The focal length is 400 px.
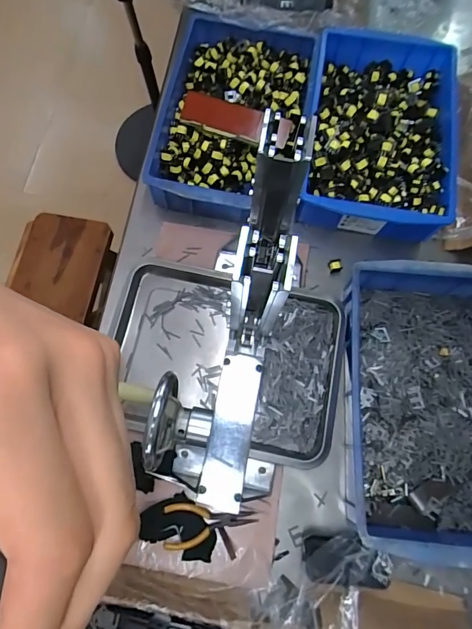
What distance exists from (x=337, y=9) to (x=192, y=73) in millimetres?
276

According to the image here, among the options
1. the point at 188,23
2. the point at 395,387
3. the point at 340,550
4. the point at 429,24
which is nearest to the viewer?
the point at 340,550

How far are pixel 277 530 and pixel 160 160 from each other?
1.903 feet

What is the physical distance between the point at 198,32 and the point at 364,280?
53.3 cm

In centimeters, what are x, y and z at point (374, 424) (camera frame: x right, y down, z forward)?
(18.8, 14.8, 56.1)

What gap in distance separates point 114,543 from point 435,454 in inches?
21.13

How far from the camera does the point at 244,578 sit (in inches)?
20.92

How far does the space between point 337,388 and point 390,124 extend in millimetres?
393

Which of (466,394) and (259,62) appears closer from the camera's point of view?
(466,394)

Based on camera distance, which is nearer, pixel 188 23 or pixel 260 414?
pixel 260 414

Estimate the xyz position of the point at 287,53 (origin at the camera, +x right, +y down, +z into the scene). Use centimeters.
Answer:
(9.0, -46.1, 69.5)

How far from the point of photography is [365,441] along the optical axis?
22.12 inches

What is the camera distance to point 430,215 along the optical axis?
0.595 metres

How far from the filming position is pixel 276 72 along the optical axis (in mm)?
688

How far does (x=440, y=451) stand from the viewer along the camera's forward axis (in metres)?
0.547

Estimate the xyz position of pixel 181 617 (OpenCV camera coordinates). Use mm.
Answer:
(-64, 350, 480)

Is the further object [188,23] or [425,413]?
[188,23]

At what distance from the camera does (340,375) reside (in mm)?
606

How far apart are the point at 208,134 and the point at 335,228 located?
10.36 inches

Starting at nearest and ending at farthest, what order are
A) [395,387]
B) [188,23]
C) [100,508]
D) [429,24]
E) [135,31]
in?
[100,508]
[395,387]
[188,23]
[429,24]
[135,31]

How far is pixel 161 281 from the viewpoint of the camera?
64.1 cm

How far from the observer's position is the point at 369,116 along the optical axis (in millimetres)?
582

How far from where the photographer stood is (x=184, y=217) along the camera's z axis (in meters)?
0.697
